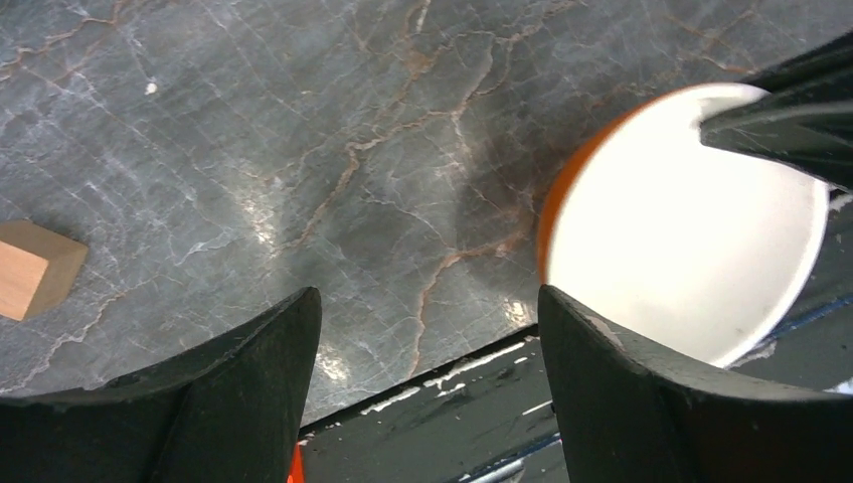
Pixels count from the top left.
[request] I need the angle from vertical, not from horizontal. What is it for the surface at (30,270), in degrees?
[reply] 86
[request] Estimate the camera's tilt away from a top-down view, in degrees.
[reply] 14
